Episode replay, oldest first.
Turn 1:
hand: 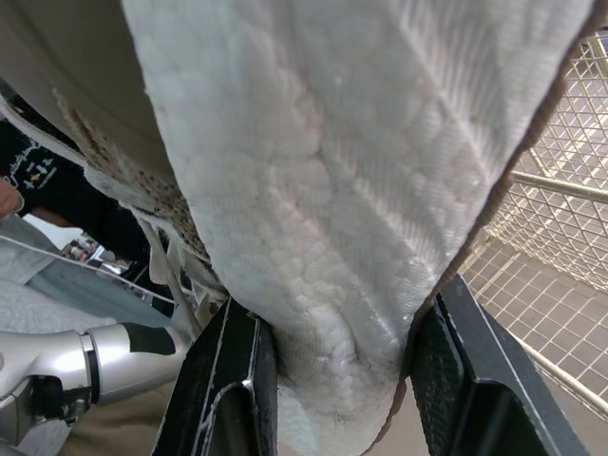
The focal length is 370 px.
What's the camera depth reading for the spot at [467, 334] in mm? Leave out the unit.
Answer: 62
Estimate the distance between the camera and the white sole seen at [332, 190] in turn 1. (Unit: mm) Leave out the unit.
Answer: 56
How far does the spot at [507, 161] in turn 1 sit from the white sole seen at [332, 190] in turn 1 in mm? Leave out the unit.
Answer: 27
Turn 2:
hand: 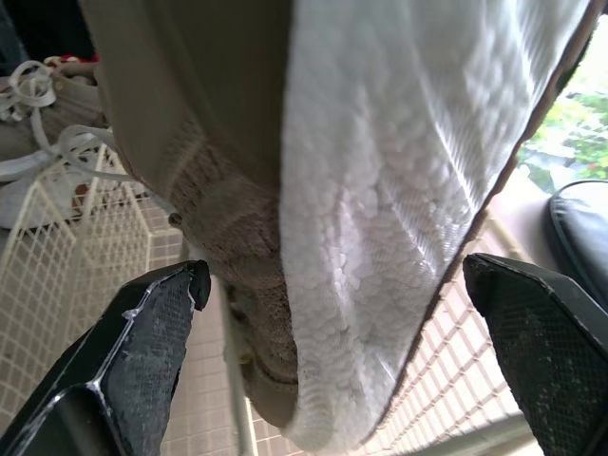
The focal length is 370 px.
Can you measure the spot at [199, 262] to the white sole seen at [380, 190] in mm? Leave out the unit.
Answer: 53
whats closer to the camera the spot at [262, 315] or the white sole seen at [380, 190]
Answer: white sole seen at [380, 190]
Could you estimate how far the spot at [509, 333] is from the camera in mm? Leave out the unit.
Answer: 84
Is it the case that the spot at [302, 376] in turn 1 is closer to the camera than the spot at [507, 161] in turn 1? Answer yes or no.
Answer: No
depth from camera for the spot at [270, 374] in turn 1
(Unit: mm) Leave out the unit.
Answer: 70
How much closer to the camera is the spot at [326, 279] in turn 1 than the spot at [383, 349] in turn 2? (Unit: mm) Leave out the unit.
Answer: 42
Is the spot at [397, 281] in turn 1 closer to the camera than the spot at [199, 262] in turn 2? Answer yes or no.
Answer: Yes
